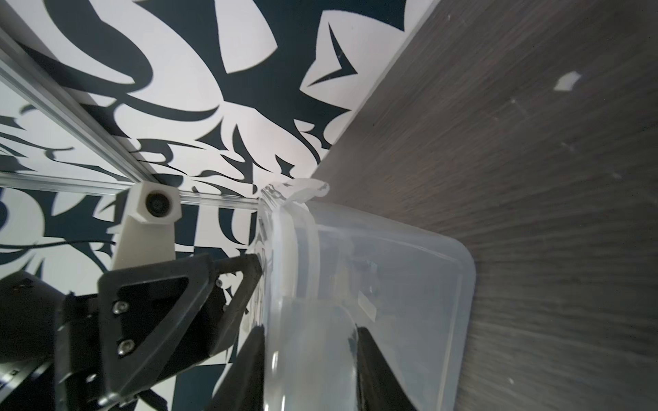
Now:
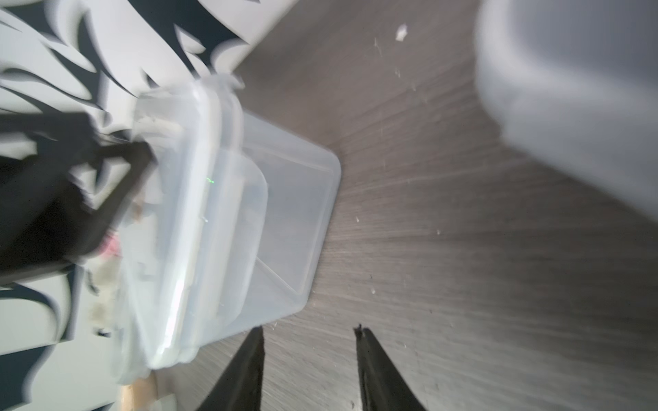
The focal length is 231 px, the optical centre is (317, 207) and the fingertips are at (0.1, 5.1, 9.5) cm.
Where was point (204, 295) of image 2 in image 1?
out of view
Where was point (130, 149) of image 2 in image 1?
[243, 263]
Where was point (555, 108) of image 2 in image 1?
out of view
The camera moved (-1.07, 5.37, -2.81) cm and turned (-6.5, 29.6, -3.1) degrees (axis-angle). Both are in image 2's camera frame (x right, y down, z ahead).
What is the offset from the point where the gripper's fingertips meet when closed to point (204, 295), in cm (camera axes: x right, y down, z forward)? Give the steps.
In image 1: out of view, so can't triangulate
Depth by eye ≈ 12.6 cm
Right of the camera ≈ -6.2 cm
Down from the camera ≈ 4.5 cm
Offset = (right, down, depth) - fingertips = (-6.2, 4.5, 12.6) - (0.1, 5.1, 9.5) = (-6.3, -0.6, 3.1) cm
Is that point where the fingertips would close? no
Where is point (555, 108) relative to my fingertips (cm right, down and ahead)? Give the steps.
In image 1: out of view, so can't triangulate
Depth by eye ≈ 10.3 cm
Right of the camera ≈ 10.6 cm
Down from the camera ≈ -4.1 cm
Offset = (right, down, depth) - fingertips = (10.6, -4.1, 10.3) - (0.1, 5.1, 9.5) = (10.5, -9.2, 0.8) cm
Is that point where the fingertips would close? no
